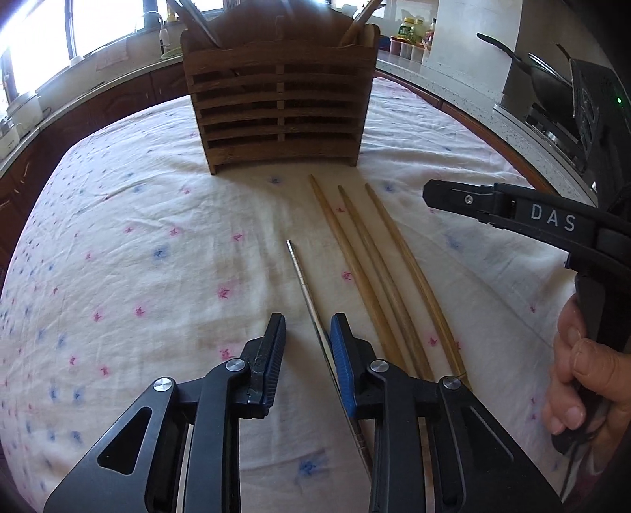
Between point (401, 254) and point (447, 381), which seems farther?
point (401, 254)

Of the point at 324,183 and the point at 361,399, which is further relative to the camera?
the point at 324,183

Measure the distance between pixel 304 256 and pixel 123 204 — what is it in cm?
18.1

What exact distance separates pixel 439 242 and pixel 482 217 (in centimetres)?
5.8

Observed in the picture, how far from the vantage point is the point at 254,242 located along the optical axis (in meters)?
0.16

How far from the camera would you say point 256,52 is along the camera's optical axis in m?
0.12

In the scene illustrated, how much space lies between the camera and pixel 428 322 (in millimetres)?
130

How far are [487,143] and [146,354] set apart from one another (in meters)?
0.56

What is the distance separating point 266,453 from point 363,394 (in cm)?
6.5

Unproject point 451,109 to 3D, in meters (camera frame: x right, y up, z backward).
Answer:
(0.319, 0.323, -0.379)

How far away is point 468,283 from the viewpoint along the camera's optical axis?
0.482ft

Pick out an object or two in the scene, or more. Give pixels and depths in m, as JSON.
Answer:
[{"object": "slatted wooden holder", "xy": [276, 110], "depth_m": 0.168}, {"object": "metal chopstick", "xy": [311, 306], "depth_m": 0.135}]

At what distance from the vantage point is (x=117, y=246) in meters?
0.15

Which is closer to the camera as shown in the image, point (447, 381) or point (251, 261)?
point (447, 381)

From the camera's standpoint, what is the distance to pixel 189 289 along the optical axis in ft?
0.45

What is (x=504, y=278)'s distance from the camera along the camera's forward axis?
150 mm

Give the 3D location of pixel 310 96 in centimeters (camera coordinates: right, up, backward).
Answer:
(0.5, 12.7, -16.0)

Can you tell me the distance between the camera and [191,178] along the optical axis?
0.657ft
